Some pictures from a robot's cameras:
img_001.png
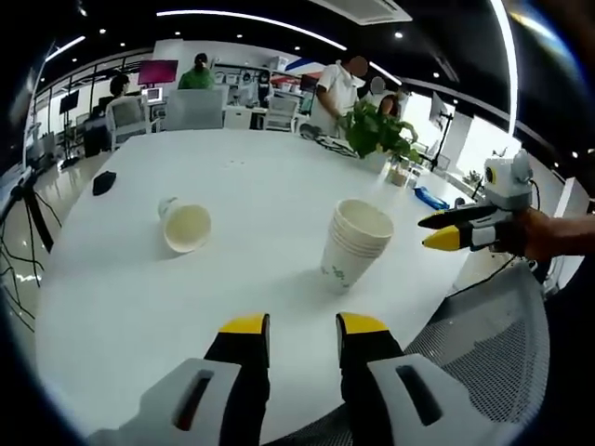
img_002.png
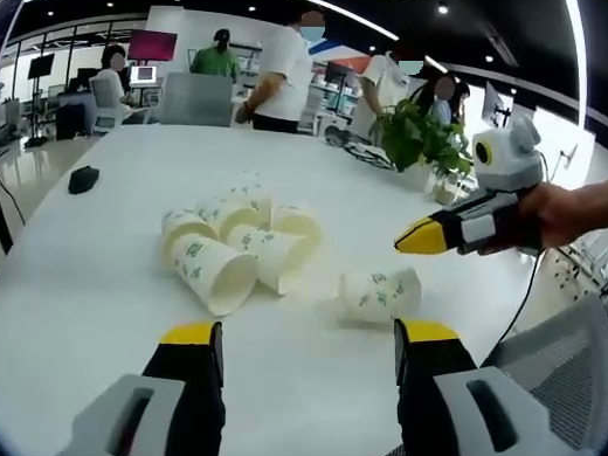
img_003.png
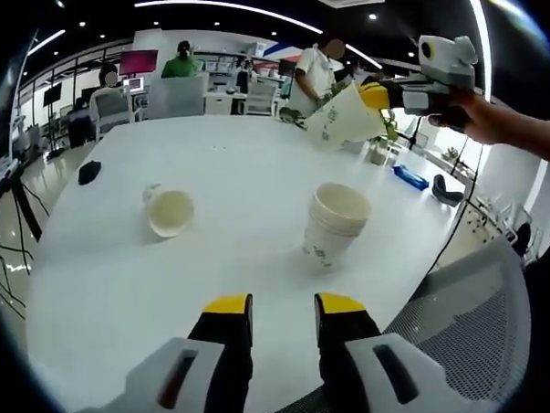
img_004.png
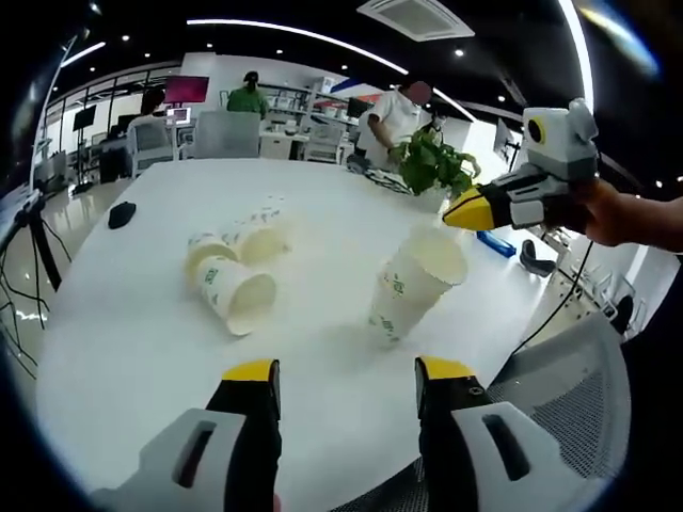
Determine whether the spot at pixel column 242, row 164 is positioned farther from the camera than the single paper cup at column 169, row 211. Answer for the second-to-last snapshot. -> Yep
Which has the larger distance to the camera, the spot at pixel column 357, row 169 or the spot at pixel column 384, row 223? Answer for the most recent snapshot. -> The spot at pixel column 357, row 169
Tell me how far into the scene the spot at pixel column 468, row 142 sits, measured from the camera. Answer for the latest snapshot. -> 408.4 centimeters
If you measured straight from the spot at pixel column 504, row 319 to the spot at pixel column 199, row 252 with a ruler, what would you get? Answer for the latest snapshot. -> 52.6 centimeters
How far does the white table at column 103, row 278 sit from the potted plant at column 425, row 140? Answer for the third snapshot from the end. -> 92.3 centimeters
